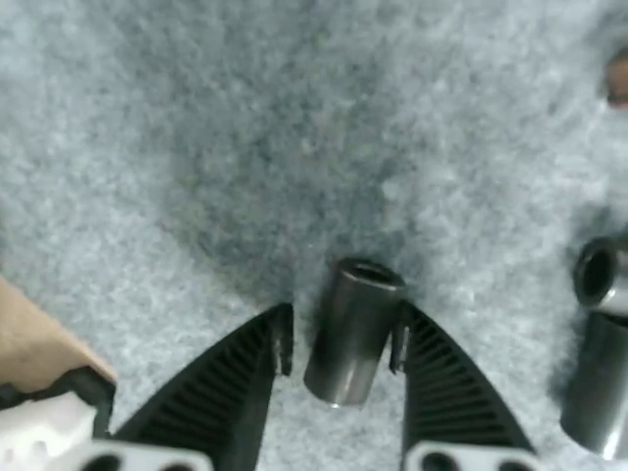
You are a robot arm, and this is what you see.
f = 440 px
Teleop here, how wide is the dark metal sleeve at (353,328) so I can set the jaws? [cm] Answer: 1.8 cm
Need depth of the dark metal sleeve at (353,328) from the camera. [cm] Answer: 10.8 cm
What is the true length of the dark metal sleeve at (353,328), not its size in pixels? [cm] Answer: 3.7 cm
